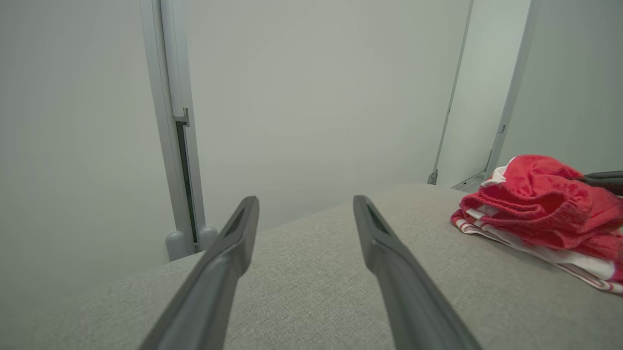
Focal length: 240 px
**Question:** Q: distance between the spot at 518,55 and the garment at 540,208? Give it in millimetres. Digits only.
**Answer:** 1160

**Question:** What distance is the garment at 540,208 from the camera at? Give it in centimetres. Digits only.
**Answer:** 25.6

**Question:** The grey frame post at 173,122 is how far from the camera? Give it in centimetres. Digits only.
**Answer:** 46.5

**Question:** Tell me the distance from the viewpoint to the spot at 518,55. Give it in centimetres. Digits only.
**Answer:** 101.3

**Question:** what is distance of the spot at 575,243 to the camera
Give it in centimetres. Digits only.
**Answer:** 24.2

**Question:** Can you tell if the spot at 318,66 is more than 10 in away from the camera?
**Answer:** yes

